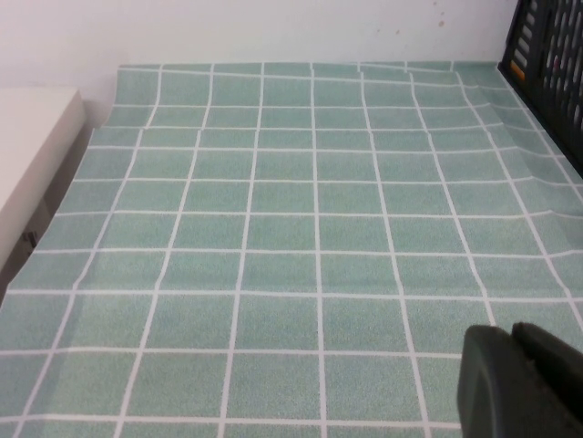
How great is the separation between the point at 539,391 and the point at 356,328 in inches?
8.18

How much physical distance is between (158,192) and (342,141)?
14.7 centimetres

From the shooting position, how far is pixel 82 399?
0.851 ft

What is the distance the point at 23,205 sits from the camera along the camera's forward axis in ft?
1.281

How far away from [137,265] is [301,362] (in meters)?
0.118

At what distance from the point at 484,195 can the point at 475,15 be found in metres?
0.205

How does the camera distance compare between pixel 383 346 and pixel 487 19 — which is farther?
pixel 487 19

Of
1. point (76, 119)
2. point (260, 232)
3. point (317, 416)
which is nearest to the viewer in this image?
point (317, 416)

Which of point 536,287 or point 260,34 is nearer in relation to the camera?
point 536,287

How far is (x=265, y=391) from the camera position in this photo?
0.864 ft

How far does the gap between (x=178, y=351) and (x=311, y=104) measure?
10.59 inches

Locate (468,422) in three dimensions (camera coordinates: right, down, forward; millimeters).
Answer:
(33, 38, 107)

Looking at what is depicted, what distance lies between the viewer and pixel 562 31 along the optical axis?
16.96 inches

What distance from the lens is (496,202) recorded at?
37.4cm

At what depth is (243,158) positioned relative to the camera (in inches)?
16.42

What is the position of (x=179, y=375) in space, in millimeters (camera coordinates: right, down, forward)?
(-55, 73, 270)

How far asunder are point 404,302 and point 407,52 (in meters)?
0.295

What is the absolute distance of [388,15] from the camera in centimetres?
49.0

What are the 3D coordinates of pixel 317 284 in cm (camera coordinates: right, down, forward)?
(1.4, 3.4, 31.6)

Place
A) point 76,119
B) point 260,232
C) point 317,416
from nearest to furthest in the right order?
point 317,416 < point 260,232 < point 76,119

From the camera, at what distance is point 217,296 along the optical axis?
1.016ft

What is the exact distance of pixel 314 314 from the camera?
29.9 cm

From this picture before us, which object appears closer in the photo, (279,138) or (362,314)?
(362,314)
